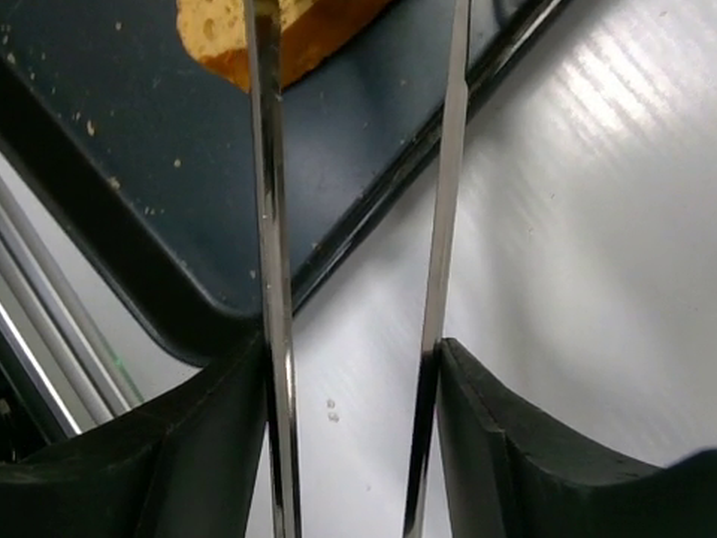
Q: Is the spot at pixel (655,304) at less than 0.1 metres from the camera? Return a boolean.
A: false
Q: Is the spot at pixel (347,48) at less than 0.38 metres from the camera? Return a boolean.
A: true
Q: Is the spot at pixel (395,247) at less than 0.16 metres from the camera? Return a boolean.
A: false
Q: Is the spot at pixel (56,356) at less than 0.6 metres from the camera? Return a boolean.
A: true
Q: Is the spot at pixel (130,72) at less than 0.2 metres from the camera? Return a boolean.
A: false
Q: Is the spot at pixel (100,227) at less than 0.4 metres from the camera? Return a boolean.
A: true
